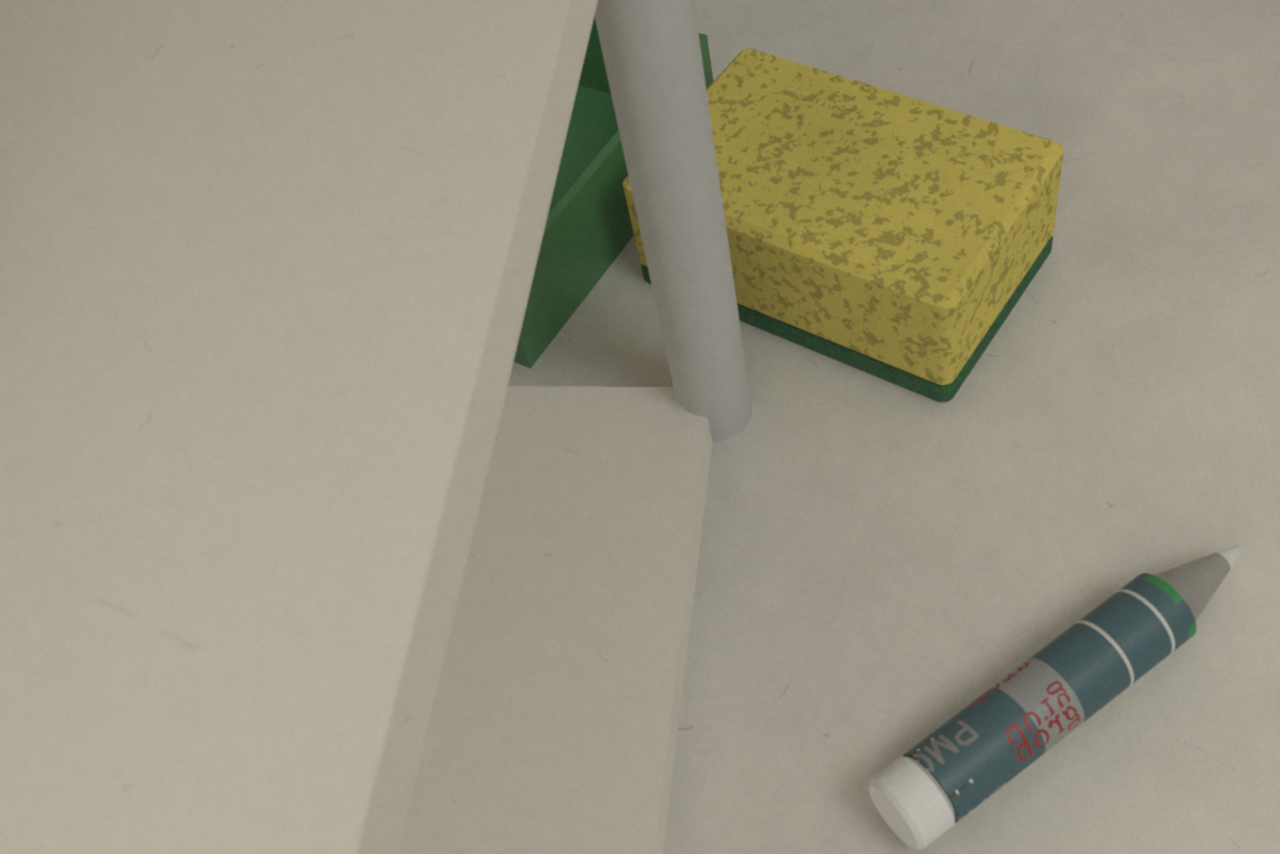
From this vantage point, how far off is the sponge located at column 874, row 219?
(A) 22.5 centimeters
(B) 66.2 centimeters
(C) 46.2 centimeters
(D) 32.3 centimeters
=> D
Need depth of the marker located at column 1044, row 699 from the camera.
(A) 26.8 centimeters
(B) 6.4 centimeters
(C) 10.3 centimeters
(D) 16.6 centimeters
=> A
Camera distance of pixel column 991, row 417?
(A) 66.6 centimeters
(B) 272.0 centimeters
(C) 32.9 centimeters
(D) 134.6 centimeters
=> C
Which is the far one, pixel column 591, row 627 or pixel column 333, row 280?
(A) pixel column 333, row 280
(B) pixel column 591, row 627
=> B
